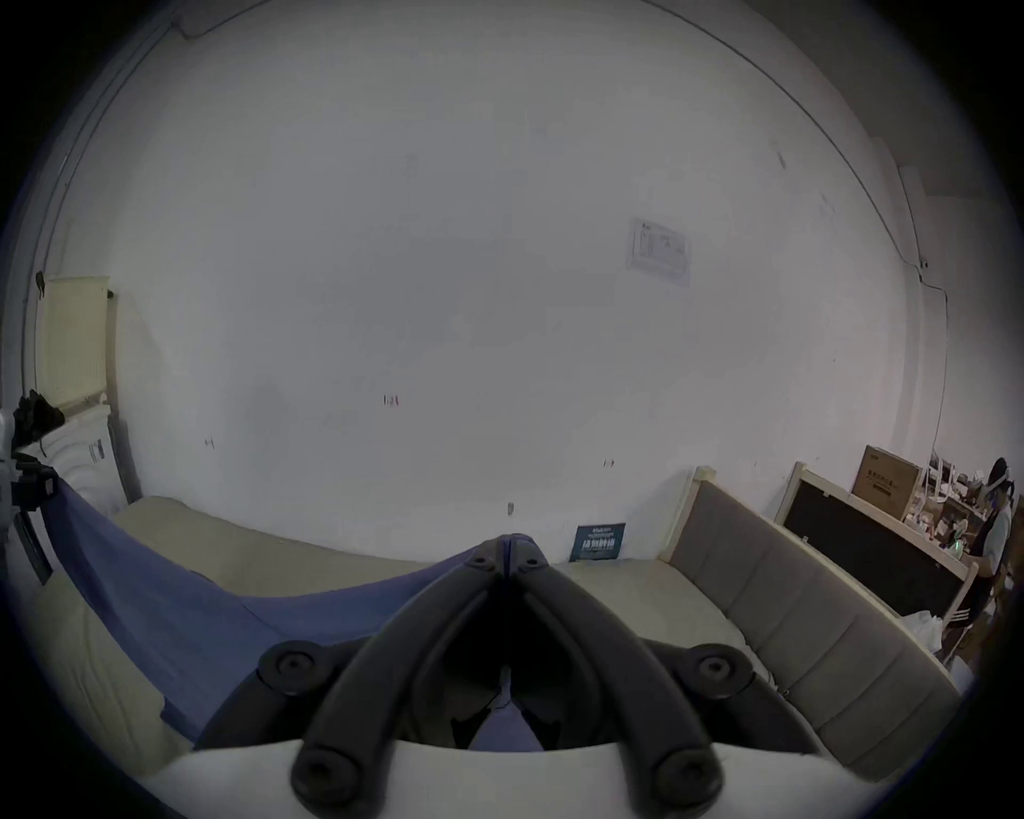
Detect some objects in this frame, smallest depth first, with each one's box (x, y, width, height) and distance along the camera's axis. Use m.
1. cream fabric panel: [554, 559, 217, 123], 0.688 m
2. teal sign: [570, 523, 55, 39], 0.907 m

